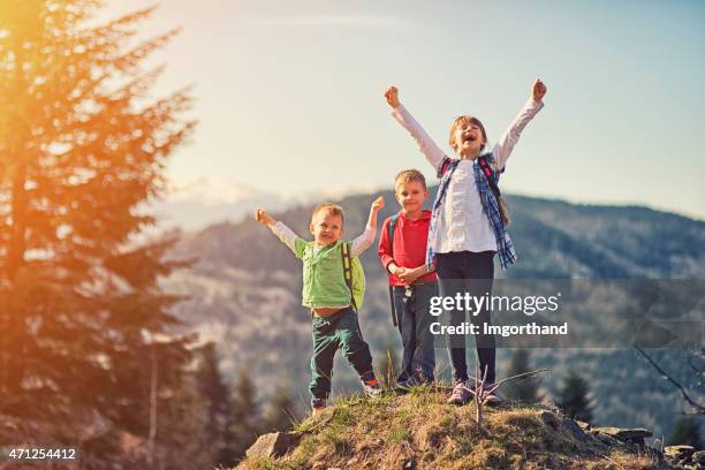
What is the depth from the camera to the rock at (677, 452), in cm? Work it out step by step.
Edges: (663, 452), (695, 450)
Real size parallel to the image plane ≈ 27.5 cm
Size in pixels = √((695 − 663)² + (452 − 450)²) = 32 px
Focal length ≈ 870 px
Depth = focal length × real size / size in pixels = 870 × 27.5 / 32 = 747.7 cm
